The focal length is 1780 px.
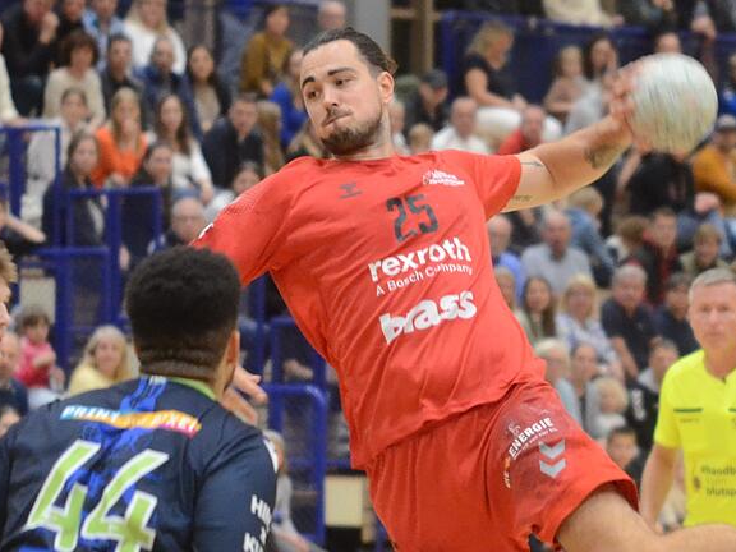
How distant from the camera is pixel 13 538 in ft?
13.7

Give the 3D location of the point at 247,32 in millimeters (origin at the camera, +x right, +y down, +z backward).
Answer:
(-1124, -2265, -16529)

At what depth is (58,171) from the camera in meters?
13.4

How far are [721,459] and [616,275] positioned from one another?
5.74 meters

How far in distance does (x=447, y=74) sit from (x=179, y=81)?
407 cm

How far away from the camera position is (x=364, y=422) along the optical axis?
616cm

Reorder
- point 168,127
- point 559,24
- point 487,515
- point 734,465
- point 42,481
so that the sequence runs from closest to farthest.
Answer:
point 42,481 → point 487,515 → point 734,465 → point 168,127 → point 559,24

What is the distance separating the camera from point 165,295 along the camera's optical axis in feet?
13.6

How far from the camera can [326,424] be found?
13200 mm

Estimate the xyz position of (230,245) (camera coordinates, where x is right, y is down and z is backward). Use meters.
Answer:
(-0.47, -0.10, -6.04)

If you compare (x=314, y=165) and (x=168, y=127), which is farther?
(x=168, y=127)

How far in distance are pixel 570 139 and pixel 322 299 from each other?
122 cm

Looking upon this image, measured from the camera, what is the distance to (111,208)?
1340cm

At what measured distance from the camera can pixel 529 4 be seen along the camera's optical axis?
1949cm

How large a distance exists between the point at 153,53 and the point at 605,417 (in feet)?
16.0

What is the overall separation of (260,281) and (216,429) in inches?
361

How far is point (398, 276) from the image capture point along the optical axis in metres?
6.06

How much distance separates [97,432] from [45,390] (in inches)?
314

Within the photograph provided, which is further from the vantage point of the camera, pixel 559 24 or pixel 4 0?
pixel 559 24

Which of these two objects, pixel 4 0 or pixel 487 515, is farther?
pixel 4 0

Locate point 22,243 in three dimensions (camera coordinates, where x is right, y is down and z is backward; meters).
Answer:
(-2.52, -0.24, -12.92)

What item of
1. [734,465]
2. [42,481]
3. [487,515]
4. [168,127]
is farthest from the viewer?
[168,127]

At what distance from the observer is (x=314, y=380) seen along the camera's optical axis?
1343 cm
